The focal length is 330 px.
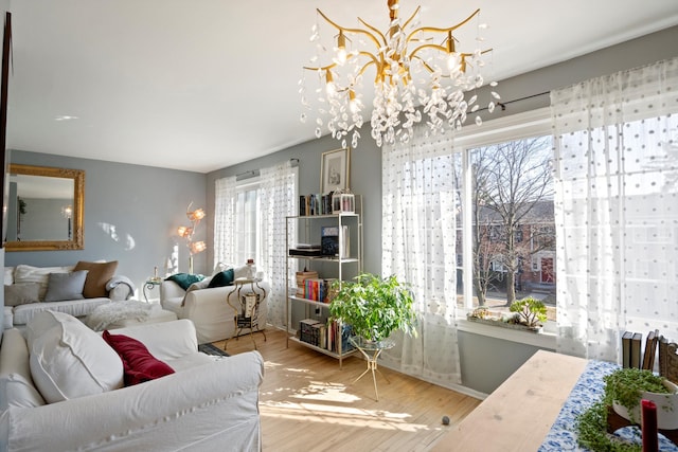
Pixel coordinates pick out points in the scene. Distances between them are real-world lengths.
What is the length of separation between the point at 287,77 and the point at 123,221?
173 inches

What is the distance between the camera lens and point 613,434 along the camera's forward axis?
1039mm

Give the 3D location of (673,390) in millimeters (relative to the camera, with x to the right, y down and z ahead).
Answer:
(1005, 494, 991)

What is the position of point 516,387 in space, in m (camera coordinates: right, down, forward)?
(0.76, 0.69, 1.41)

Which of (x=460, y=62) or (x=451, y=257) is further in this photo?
(x=451, y=257)

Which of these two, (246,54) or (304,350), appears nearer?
(246,54)

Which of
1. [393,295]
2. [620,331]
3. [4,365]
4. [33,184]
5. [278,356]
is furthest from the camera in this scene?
[33,184]

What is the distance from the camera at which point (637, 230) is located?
1.97 m

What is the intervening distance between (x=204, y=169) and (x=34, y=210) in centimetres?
250

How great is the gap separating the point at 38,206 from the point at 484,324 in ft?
19.7

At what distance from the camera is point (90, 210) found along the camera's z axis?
17.0 feet

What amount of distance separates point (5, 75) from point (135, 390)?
1549mm

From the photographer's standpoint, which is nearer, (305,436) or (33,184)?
(305,436)

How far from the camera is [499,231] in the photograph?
9.00ft

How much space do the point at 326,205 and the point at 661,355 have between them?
2.79m

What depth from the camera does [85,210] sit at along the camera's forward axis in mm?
5121

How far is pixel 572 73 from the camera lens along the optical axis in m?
2.28

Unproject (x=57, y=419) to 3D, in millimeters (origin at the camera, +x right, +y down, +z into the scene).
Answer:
(-943, 650, 1105)

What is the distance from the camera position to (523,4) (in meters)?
1.77

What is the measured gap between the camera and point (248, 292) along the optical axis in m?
4.34

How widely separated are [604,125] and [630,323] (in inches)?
48.6

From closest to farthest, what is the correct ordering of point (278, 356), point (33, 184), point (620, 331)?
point (620, 331), point (278, 356), point (33, 184)

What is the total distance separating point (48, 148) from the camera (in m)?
4.62
